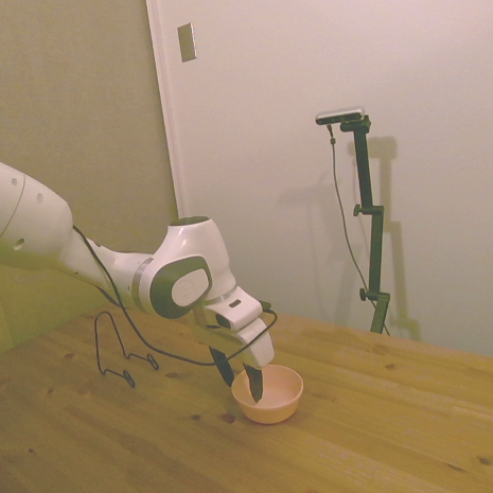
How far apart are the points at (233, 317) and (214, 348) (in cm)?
15.9
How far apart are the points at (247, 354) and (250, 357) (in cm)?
0.8
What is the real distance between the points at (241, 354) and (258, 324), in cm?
6.8
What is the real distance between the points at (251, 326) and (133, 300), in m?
0.191
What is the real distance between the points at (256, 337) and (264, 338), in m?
0.017
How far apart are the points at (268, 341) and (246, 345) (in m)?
0.039
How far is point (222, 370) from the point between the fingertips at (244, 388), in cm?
5.3
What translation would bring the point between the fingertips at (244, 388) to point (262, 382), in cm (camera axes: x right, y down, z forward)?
2.7, -2.9, -4.8
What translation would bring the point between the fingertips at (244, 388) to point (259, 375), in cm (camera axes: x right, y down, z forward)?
2.1, -4.3, -5.9
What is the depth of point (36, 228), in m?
0.461
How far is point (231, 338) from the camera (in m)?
0.697
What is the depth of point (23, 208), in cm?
45.0
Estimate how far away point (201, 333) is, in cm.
77.9
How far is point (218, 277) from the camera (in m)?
0.669
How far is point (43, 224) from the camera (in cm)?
46.6
